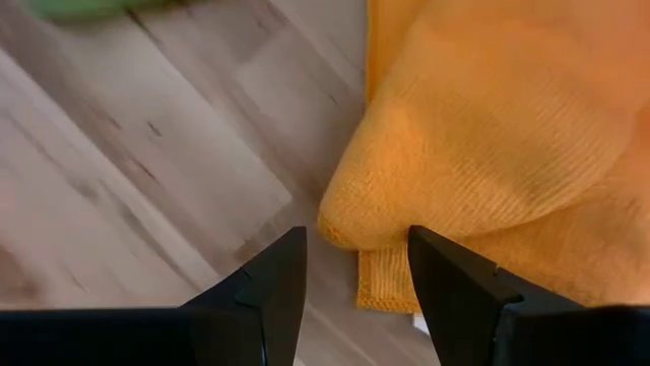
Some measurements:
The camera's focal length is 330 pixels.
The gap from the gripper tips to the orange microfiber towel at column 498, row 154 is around 0.052 meters.
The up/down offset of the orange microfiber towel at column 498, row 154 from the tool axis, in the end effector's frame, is 0.028 meters up.
